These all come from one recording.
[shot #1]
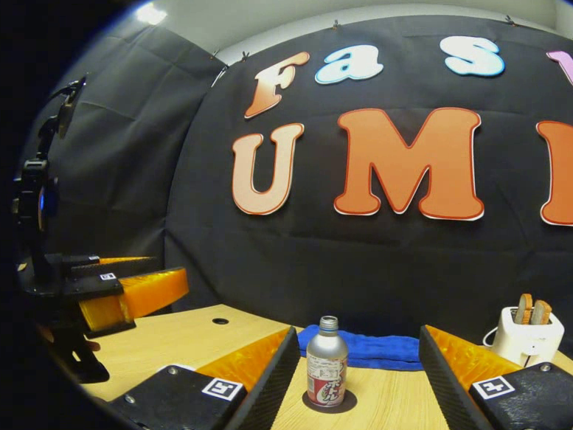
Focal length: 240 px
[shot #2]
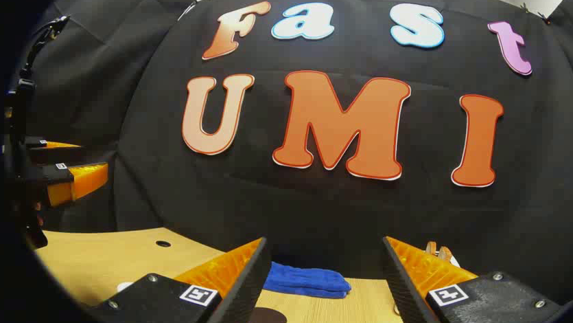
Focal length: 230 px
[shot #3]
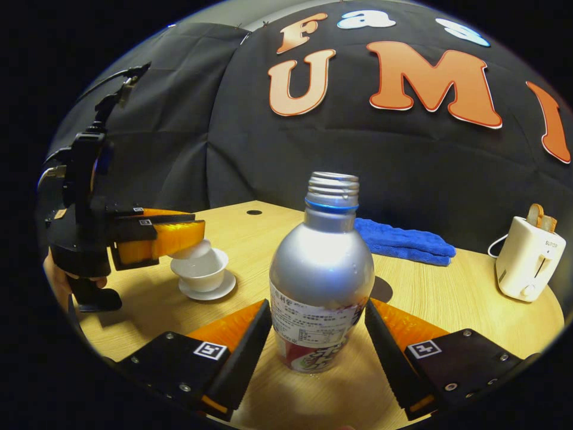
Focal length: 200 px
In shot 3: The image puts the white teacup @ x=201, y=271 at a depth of 22 centimetres.
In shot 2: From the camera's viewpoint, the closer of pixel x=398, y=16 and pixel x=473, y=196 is pixel x=473, y=196.
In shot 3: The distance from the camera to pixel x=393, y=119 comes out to 33 centimetres.
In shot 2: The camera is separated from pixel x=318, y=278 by 48 centimetres.
